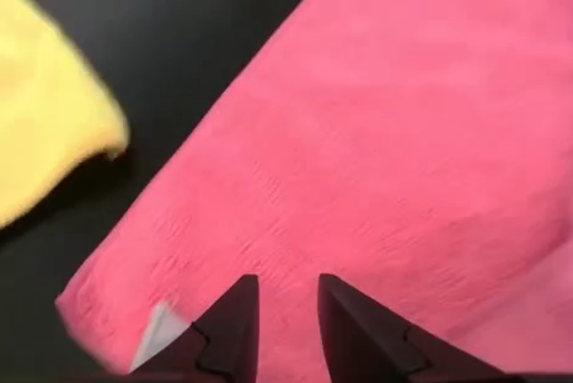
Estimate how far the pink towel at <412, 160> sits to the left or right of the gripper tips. right by 5.1cm
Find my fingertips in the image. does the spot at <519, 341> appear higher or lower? lower
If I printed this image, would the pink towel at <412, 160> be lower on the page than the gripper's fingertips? no
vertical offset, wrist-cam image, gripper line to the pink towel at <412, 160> up by 2.6cm
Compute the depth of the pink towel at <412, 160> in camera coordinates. 15.4cm
